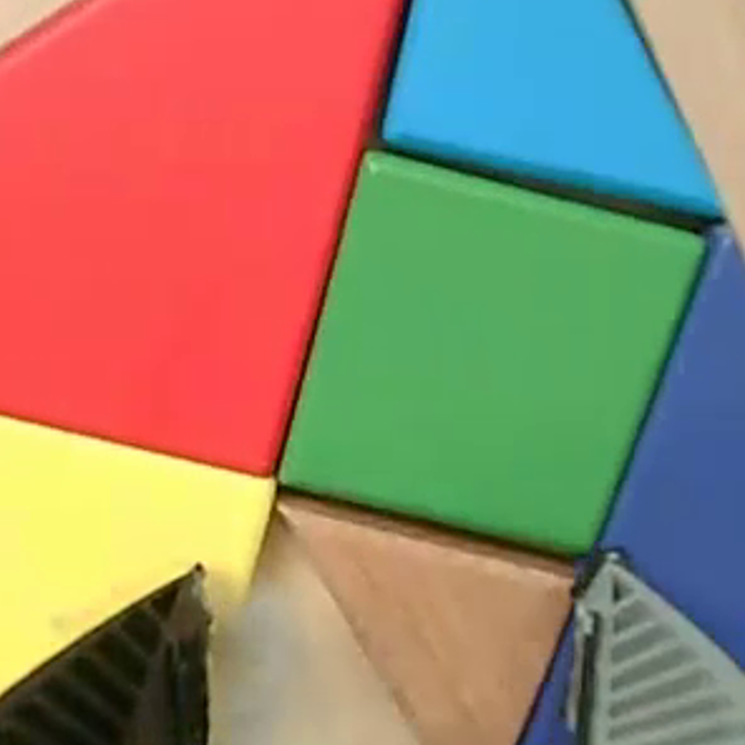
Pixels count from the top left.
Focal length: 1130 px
From this view, does the green square appear narrower than 16mm?
no

To get to the large red triangle at pixel (84, 245) in this view, which way must the green square slide, left or right?
left

The light blue triangle at pixel (527, 76) is the destination. Which way should the large red triangle at pixel (84, 245) be pushed: left or right?
right

vertically in the picture, does the green square go down or up to reach the light blue triangle at pixel (527, 76)?
up

As seen in the frame, should the light blue triangle at pixel (527, 76) be carried up or down to reach the large red triangle at pixel (84, 245)?
down

